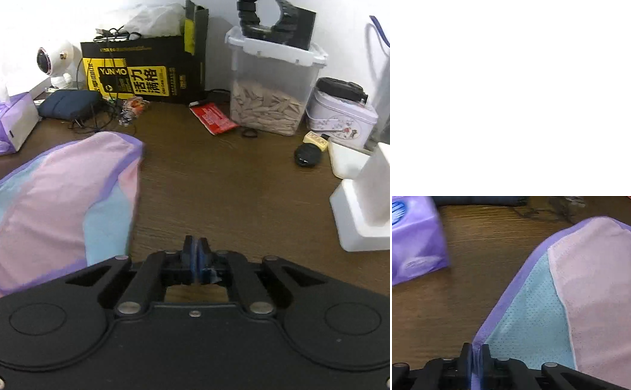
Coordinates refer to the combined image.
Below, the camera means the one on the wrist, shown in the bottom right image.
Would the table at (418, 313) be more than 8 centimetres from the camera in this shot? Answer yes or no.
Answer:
yes
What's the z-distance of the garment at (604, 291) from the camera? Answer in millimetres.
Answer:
179 millimetres
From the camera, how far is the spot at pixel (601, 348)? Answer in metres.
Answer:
0.160 metres
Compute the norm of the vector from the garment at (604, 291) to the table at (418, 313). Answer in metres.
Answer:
0.157 metres
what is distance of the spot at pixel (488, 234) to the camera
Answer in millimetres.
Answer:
217 millimetres
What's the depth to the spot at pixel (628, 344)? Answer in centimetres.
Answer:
16.1 centimetres
